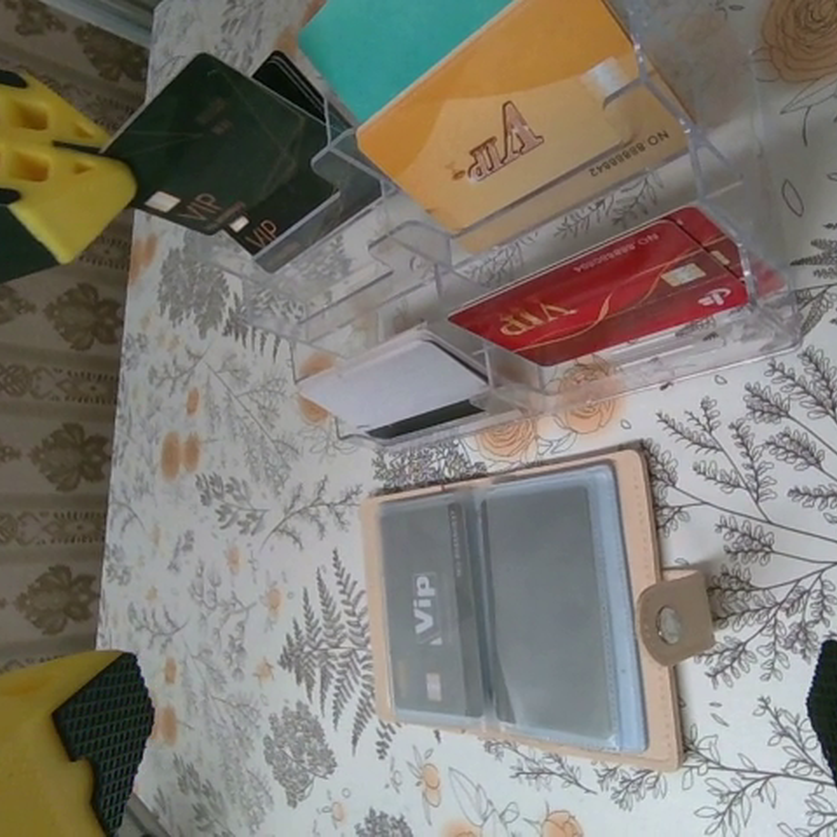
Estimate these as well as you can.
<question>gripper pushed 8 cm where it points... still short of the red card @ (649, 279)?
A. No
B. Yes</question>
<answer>B.</answer>
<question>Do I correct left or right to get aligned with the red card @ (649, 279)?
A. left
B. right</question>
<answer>B.</answer>
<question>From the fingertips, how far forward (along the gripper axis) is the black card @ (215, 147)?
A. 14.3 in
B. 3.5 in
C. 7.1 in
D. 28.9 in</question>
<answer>C.</answer>
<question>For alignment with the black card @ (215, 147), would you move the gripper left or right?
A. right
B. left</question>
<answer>B.</answer>
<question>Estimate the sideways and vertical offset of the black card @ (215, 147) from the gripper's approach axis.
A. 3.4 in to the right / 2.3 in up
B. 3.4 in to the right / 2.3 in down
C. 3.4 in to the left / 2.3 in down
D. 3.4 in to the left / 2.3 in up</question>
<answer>D.</answer>
